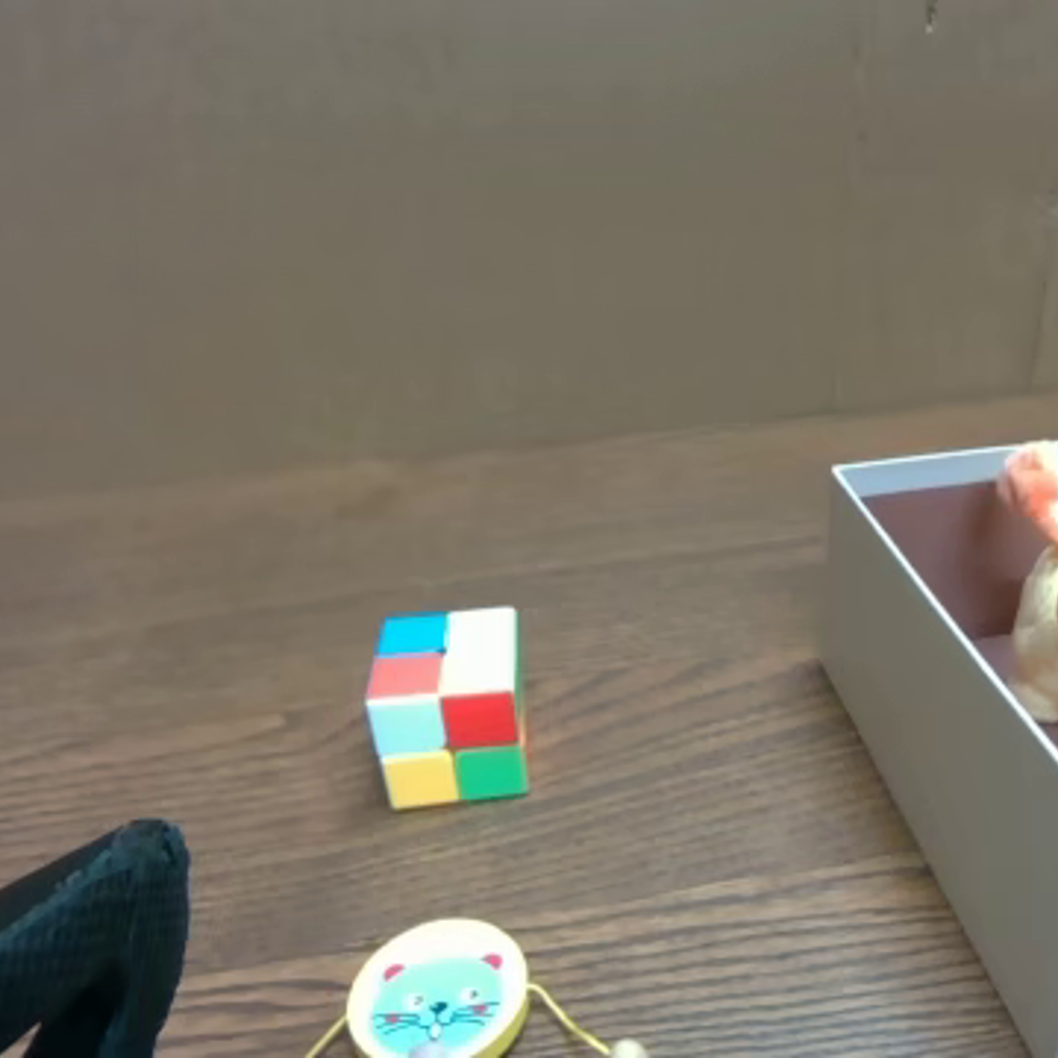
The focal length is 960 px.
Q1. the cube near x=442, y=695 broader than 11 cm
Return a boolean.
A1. False

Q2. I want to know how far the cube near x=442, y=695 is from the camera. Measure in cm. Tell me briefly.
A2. The distance from the camera to the cube near x=442, y=695 is 31.5 cm.

